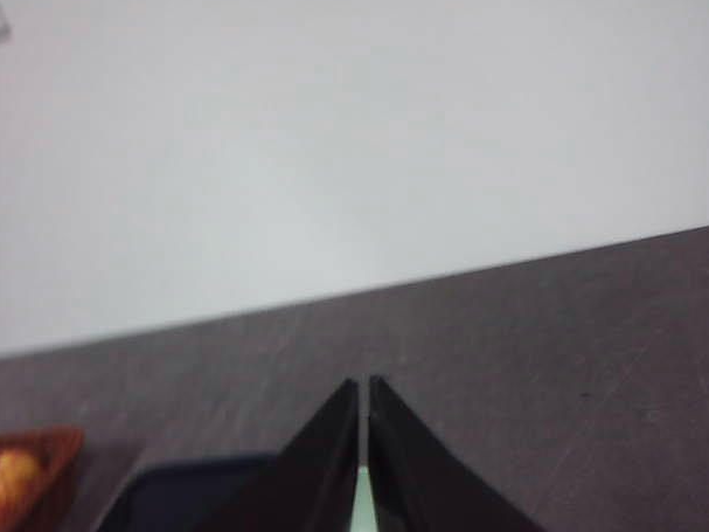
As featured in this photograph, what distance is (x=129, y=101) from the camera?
70.6 cm

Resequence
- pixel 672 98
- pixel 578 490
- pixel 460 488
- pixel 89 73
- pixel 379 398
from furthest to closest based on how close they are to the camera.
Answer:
pixel 89 73 > pixel 672 98 > pixel 578 490 > pixel 379 398 > pixel 460 488

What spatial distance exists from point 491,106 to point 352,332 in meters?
0.329

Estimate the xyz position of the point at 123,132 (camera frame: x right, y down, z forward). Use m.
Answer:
(-0.313, -0.181, 0.725)

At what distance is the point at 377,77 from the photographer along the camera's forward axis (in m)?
0.650

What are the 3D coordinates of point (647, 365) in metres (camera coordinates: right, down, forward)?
(0.265, 0.090, 0.477)

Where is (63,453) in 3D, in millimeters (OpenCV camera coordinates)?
(-269, 173, 494)

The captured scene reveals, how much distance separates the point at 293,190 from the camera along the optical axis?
28.61 inches

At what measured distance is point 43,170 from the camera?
0.766m

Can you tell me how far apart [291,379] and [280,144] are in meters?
0.306

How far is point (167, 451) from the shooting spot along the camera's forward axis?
1.828 feet

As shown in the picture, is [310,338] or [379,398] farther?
[310,338]

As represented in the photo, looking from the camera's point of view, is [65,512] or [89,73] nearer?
[65,512]

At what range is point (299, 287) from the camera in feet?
2.595

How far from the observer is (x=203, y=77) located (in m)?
0.680

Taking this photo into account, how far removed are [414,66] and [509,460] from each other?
45.5 centimetres

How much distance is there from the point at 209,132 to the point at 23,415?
1.480 feet

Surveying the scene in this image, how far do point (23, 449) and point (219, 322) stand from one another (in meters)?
0.320

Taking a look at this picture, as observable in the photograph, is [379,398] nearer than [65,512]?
Yes

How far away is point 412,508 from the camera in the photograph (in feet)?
0.238

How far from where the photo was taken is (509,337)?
1.880ft

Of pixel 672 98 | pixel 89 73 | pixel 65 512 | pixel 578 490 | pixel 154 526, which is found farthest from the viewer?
pixel 89 73

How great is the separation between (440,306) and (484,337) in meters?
0.098
